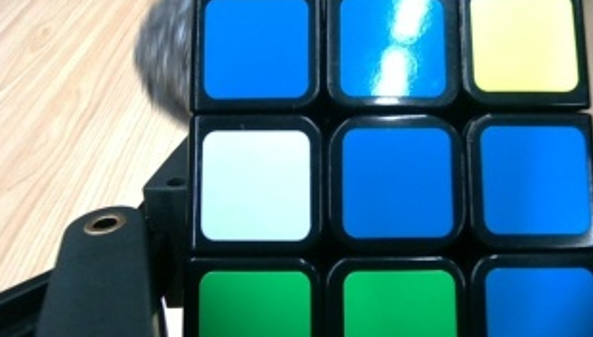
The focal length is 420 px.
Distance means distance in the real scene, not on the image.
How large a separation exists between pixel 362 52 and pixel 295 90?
0.01 meters

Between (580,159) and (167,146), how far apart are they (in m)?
0.22

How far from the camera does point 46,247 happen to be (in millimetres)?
225

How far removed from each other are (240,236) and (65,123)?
245 mm

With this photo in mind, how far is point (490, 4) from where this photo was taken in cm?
7.0

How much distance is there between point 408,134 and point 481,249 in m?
0.02

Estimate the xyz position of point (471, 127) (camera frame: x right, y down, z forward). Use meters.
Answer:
(0.030, -0.007, 0.069)

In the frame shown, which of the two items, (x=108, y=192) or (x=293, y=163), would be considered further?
(x=108, y=192)

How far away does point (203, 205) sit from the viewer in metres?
0.07

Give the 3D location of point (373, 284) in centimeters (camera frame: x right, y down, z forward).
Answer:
(1.3, 1.9, 6.8)

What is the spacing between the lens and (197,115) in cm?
7.5

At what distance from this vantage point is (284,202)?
71mm

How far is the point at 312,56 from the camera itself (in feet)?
0.24

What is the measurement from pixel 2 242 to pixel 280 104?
224 millimetres

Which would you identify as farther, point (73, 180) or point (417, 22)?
point (73, 180)

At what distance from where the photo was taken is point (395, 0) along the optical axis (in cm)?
7.2

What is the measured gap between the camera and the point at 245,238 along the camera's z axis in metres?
0.07

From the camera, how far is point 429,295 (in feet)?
0.22

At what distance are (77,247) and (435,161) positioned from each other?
6.0cm

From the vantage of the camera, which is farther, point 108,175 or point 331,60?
point 108,175

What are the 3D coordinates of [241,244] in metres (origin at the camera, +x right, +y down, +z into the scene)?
(-0.009, 0.013, 0.072)
